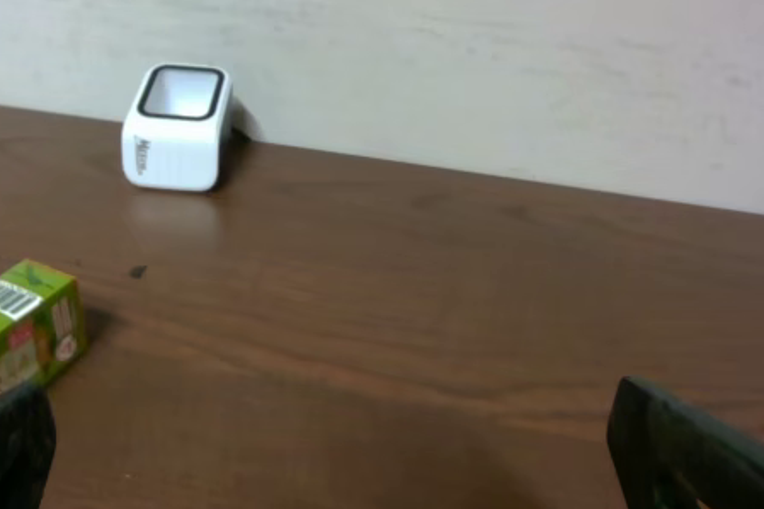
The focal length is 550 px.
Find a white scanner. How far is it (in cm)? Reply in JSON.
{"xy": [176, 131], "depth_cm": 48.4}
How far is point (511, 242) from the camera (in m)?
0.47
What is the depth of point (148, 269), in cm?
40.3
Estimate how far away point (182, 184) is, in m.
0.50
